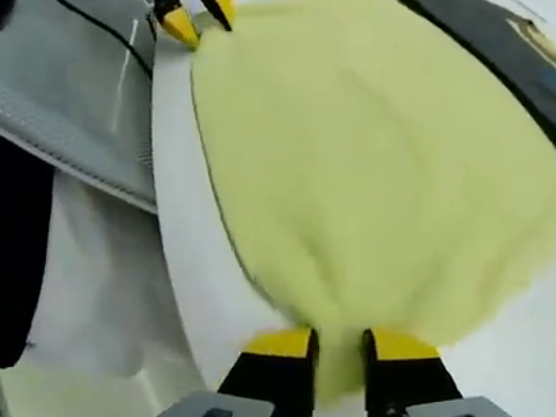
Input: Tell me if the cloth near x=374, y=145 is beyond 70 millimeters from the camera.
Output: yep
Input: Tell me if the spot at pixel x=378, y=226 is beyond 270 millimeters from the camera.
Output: nope
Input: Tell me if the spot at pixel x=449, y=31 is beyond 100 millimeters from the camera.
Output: yep
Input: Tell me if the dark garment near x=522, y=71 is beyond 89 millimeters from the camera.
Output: yep
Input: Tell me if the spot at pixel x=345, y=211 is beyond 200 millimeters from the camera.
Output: nope
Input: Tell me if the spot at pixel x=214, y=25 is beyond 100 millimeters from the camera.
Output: yep
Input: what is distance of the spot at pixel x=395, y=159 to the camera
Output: ~148 millimeters
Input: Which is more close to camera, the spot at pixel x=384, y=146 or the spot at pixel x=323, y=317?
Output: the spot at pixel x=323, y=317
